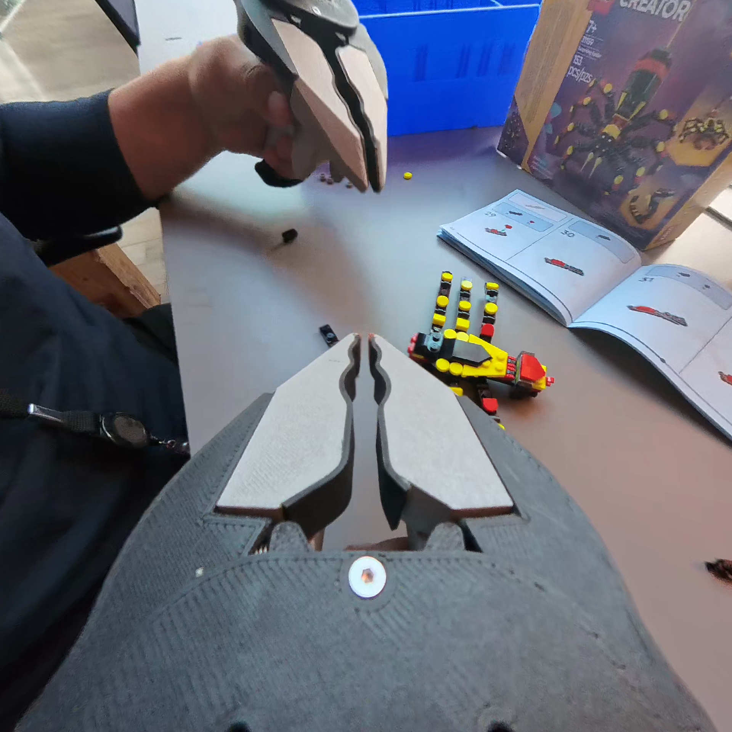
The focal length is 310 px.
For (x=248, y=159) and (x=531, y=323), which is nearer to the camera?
(x=531, y=323)

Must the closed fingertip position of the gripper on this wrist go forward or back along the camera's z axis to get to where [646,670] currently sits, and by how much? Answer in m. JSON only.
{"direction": "back", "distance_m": 0.109}

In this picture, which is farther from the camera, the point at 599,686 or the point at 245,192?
the point at 245,192

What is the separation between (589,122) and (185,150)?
0.350 meters

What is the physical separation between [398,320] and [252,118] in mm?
191

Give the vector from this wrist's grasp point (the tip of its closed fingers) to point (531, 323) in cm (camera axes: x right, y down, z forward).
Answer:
(12.2, -1.7, 7.3)

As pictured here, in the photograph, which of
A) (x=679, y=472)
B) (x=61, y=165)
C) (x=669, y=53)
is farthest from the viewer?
(x=61, y=165)

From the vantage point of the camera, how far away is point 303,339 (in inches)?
8.70

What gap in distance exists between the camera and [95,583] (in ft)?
0.620

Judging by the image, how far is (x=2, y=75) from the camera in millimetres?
2646

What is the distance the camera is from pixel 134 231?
1.519 m

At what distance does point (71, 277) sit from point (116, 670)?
4.032 ft

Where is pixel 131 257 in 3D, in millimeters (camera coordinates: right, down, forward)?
(-1076, -497, 1411)

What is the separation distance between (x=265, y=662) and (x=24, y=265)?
288 millimetres

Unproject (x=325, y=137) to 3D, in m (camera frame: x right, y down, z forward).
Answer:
(-0.022, -0.127, 0.170)

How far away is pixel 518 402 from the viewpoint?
193mm

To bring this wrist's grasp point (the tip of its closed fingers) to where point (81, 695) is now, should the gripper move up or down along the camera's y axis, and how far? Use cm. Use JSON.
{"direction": "down", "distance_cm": 5.8}

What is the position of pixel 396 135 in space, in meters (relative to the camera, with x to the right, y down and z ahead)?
(0.037, -0.284, 0.379)

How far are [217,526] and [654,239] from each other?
0.358 metres

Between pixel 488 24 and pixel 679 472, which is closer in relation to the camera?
pixel 679 472

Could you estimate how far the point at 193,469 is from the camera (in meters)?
0.072

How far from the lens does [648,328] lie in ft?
0.658

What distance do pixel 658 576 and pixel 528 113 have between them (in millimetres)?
387

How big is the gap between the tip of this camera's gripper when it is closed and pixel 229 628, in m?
0.122

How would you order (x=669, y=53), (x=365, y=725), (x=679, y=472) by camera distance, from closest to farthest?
(x=365, y=725)
(x=679, y=472)
(x=669, y=53)

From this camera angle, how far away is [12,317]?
183 millimetres

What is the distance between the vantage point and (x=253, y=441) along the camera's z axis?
0.079 meters
